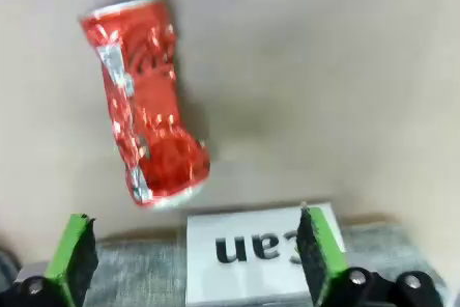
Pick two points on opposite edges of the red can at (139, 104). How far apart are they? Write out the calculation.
True size: about 4.4 cm
Opposite edges: (108, 114), (177, 94)
Apparent size = sqrt((177 - 108)^2 + (114 - 94)^2) = 72 px
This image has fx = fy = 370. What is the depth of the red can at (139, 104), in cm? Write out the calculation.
Depth = focal length * true size / apparent size = 370 * 4.4 / 72 = 22.6 cm
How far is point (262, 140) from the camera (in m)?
0.26
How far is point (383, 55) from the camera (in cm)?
24.0
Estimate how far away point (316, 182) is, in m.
0.27
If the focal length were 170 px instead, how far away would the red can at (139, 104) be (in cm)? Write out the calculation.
Depth = focal length * true size / apparent size = 170 * 4.4 / 72 = 10.4 cm
